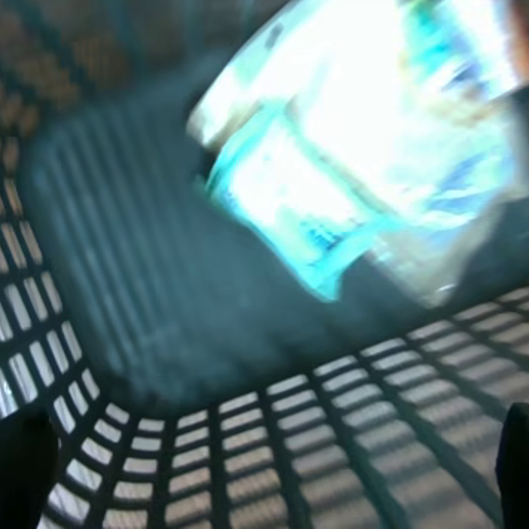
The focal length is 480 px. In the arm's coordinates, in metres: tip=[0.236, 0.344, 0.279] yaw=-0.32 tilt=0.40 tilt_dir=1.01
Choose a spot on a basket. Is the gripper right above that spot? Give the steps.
Basket: pixel (5, 244)
Where the gripper would land: (216, 284)
Error right in the image ≈ -0.127 m
Error up in the image ≈ 0.031 m
Image right, in the arm's axes = (cos(yaw), sin(yaw)) = (cos(-0.32), sin(-0.32)) = (0.949, -0.315)
Image up, in the arm's axes = (-sin(yaw), cos(yaw)) = (0.315, 0.949)
Move = error right * image right + error up * image up = -0.127 * (0.949, -0.315) + 0.031 * (0.315, 0.949) = (-0.111, 0.069) m
Goal = tip + move = (0.236, 0.344) + (-0.111, 0.069) = (0.125, 0.413) m
Length of the move = sqrt((-0.111)^2 + 0.069^2) = 0.131 m
Lined up (within 0.02 m)? 0.131 >= 0.02, so no
